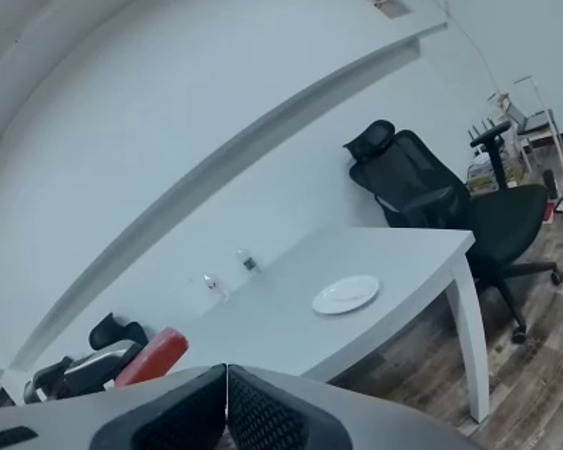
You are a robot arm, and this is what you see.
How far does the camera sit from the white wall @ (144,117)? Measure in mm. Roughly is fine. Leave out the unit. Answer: 1095
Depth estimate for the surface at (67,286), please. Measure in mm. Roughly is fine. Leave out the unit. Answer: 947
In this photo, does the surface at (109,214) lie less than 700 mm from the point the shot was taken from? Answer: no
